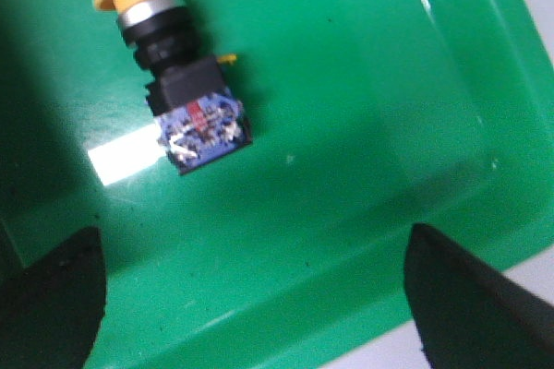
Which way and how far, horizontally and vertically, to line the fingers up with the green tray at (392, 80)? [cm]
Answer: 6.2 cm to the right, 1.9 cm up.
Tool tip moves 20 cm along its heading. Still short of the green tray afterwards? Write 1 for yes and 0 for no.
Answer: 0
